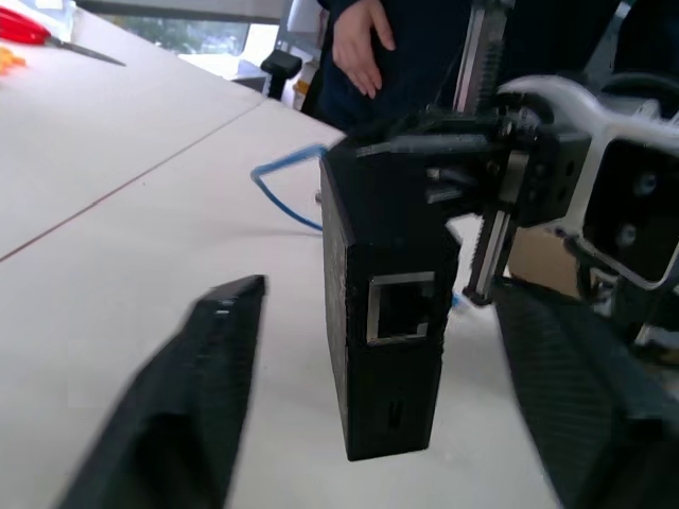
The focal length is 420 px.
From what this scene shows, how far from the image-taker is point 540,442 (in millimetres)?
77

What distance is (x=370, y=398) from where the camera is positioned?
9.3 centimetres

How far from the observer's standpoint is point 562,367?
70 millimetres

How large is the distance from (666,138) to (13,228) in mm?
320

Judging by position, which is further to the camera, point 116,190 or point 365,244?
point 116,190

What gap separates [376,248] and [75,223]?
26.6cm

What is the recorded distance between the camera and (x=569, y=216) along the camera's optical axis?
144mm

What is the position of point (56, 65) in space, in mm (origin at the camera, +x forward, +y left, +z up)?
(424, 291, 197)

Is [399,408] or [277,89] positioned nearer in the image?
[399,408]

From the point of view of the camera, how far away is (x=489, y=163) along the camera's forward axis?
136mm

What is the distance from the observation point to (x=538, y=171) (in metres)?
0.127

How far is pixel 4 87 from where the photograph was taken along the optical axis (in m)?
0.356

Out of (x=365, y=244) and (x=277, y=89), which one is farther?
(x=277, y=89)

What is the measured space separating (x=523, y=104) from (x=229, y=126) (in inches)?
15.48

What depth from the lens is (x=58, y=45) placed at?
457 mm

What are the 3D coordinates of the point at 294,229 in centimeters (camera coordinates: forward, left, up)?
(36.3, 3.9, 2.3)

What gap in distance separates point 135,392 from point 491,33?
0.137 m

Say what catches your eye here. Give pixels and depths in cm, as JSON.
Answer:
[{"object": "small black box", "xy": [387, 319], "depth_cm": 8.4}]
